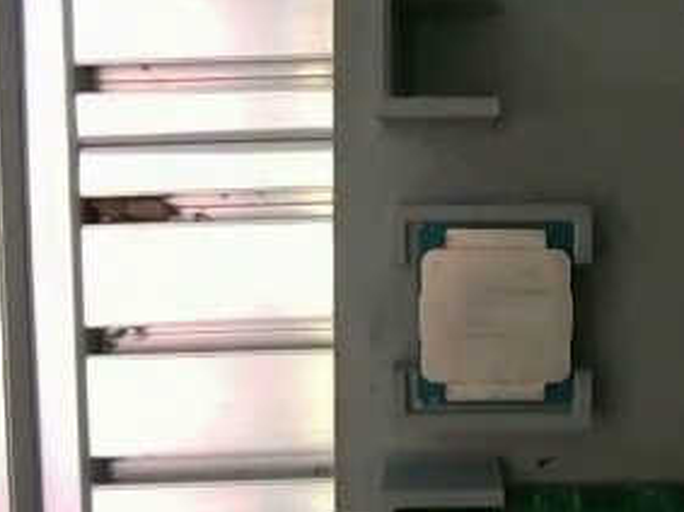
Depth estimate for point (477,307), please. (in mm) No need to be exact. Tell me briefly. The camera is 270 millimetres from point (477,307).
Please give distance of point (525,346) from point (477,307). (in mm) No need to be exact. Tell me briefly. About 18 millimetres.
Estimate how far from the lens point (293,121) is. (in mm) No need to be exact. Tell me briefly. 293 millimetres or so.
